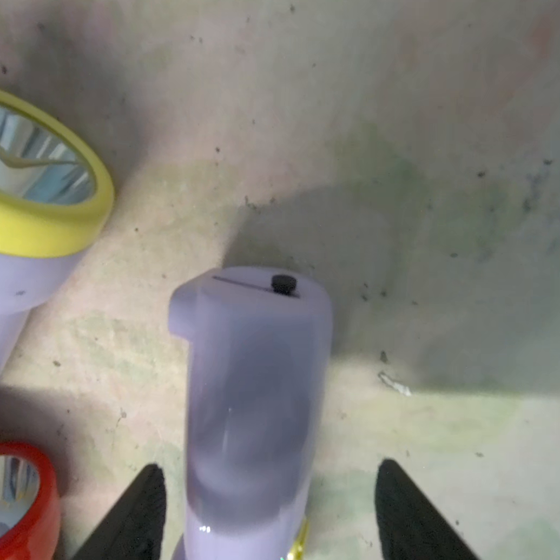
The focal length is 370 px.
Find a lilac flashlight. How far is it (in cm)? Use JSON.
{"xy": [254, 400], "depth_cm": 8.0}
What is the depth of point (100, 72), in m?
0.098
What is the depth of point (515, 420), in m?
0.114
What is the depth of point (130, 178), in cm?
10.6
